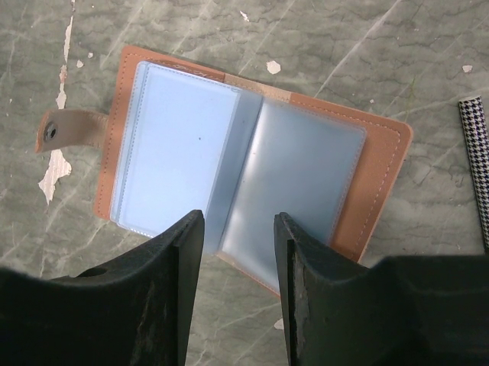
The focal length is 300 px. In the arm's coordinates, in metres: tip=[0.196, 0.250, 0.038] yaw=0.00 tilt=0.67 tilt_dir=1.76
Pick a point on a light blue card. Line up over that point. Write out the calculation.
Light blue card: at (172, 145)
Spot straight below the gripper: (248, 205)
Offset right in the picture ≈ -0.042 m
Offset up in the picture ≈ 0.031 m
Picture right, in the arm's axes = (cos(yaw), sin(yaw)) = (cos(0.00), sin(0.00)) = (1.000, 0.000)
Picture up, in the arm's axes = (-sin(yaw), cos(yaw)) = (0.000, 1.000)
Move = offset right * picture right + offset up * picture up = -0.042 * (1.000, 0.000) + 0.031 * (0.000, 1.000) = (-0.042, 0.031) m
Goal = tip + move = (0.196, 0.250) + (-0.042, 0.031) = (0.154, 0.281) m
Length of the move = sqrt((-0.042)^2 + 0.031^2) = 0.052 m
Already lined up (within 0.02 m)? 0.052 >= 0.02, so no
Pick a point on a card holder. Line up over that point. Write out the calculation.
Card holder: at (382, 183)
Spot straight below the gripper: (248, 205)
Offset right in the picture ≈ 0.068 m
Offset up in the picture ≈ 0.016 m
Picture right, in the arm's axes = (cos(yaw), sin(yaw)) = (cos(0.00), sin(0.00)) = (1.000, 0.000)
Picture up, in the arm's axes = (-sin(yaw), cos(yaw)) = (0.000, 1.000)
Move = offset right * picture right + offset up * picture up = 0.068 * (1.000, 0.000) + 0.016 * (0.000, 1.000) = (0.068, 0.016) m
Goal = tip + move = (0.196, 0.250) + (0.068, 0.016) = (0.264, 0.266) m
Length of the move = sqrt(0.068^2 + 0.016^2) = 0.070 m
Already lined up (within 0.02 m)? 0.070 >= 0.02, so no
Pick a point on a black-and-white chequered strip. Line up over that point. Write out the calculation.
Black-and-white chequered strip: at (477, 152)
Spot straight below the gripper: (248, 205)
Offset right in the picture ≈ 0.117 m
Offset up in the picture ≈ 0.031 m
Picture right, in the arm's axes = (cos(yaw), sin(yaw)) = (cos(0.00), sin(0.00)) = (1.000, 0.000)
Picture up, in the arm's axes = (-sin(yaw), cos(yaw)) = (0.000, 1.000)
Move = offset right * picture right + offset up * picture up = 0.117 * (1.000, 0.000) + 0.031 * (0.000, 1.000) = (0.117, 0.031) m
Goal = tip + move = (0.196, 0.250) + (0.117, 0.031) = (0.313, 0.281) m
Length of the move = sqrt(0.117^2 + 0.031^2) = 0.121 m
Already lined up (within 0.02 m)? 0.121 >= 0.02, so no
